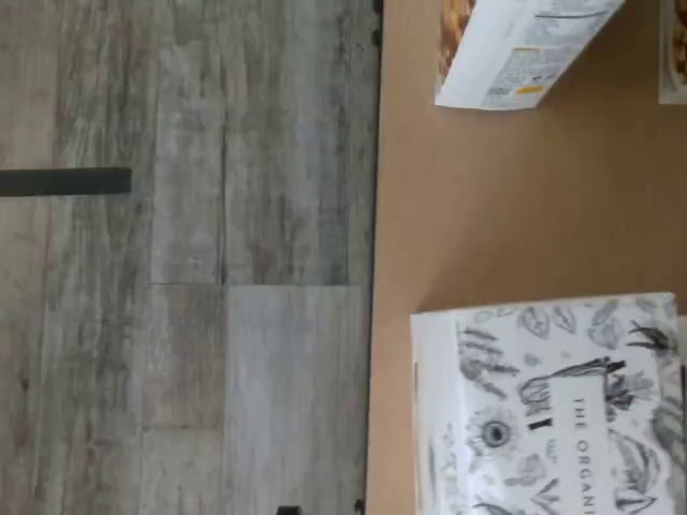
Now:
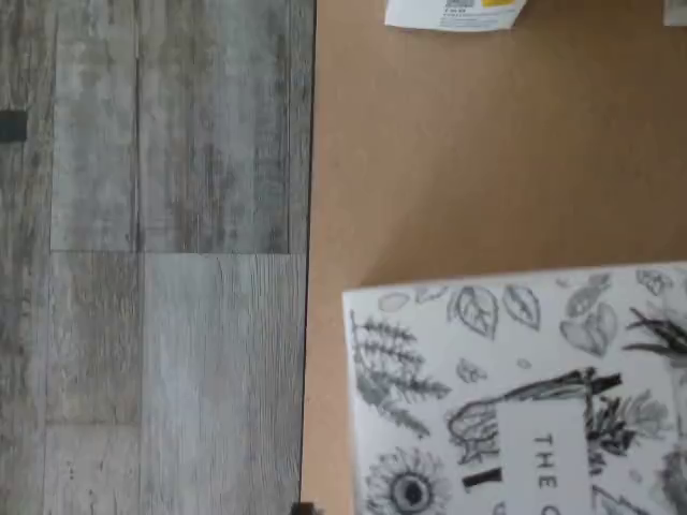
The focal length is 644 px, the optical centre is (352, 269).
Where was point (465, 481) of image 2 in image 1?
[530, 426]
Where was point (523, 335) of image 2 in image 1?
[565, 336]
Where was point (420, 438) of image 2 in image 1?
[501, 400]
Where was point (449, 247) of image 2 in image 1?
[487, 281]
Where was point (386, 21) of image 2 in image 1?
[436, 103]
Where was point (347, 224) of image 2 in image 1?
[404, 263]
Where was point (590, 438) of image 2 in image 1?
[607, 399]
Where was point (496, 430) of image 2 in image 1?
[549, 395]
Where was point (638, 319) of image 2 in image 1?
[635, 327]
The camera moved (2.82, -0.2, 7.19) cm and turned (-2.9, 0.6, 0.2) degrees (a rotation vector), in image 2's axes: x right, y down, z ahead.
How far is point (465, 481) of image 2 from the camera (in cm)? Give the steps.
Match in image 1: (530, 426)
Lens distortion: small
With the camera's turn undone = (530, 426) rotated by (2.9, -0.6, -0.2) degrees = (521, 391)
Disparity in y = 391 - 481 = -90 px
Pixels from centre = 391 - 269 = 122 px
Depth = (focal length × move down - pixels from centre × move ahead) / disparity = (644 × (-0.2) - 122 × 7.19) / (-90) = (-128.8 - 877.18) / (-90) = -1005.98 / (-90) = 11.2 cm
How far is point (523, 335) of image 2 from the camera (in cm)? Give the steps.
Match in image 1: (565, 336)
Lens distortion: small
With the camera's turn undone = (565, 336) rotated by (2.9, -0.6, -0.2) degrees = (557, 302)
Disparity in x = 557 - 523 = 34 px
Pixels from centre = 557 - 352 = 205 px
Depth = (focal length × move right - pixels from centre × move ahead) / disparity = (644 × 2.82 - 205 × 7.19) / 34 = (1816.08 - 1473.95) / 34 = 342.13 / 34 = 10.1 cm
